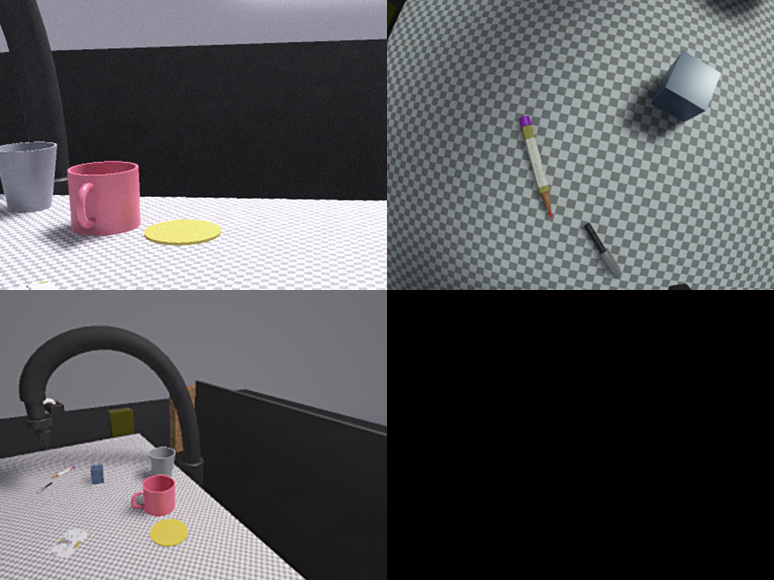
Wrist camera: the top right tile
line length the plug located at (603, 252) to the pencil located at (535, 161): 10.2 cm.
farthest of the plug located at (603, 252) and the block located at (686, 88): The plug.
range to the surface at (609, 199): 23.5 cm.
the pencil located at (535, 161) depth value: 23.1 cm.
distance from camera to the surface at (719, 51): 24.5 cm.
depth reading for the surface at (576, 145): 24.1 cm.
the surface at (571, 260) depth: 23.0 cm.
